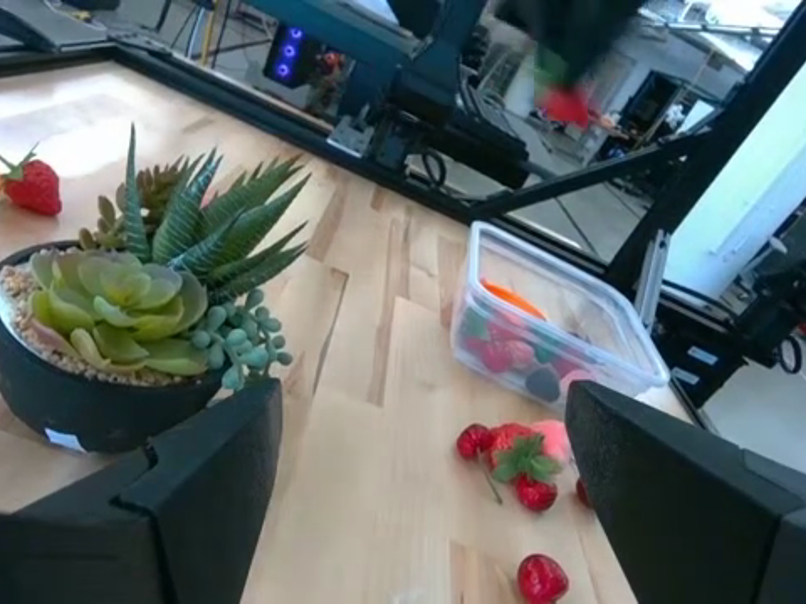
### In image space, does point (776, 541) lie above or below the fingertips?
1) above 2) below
2

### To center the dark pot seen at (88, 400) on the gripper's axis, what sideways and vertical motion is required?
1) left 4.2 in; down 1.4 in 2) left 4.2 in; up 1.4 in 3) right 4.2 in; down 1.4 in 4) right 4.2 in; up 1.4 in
1

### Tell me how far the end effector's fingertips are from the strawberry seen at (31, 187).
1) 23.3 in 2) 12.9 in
2

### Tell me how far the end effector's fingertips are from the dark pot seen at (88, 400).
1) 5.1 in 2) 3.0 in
1

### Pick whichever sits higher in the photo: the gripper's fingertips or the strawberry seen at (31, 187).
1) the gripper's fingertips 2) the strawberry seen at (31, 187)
2

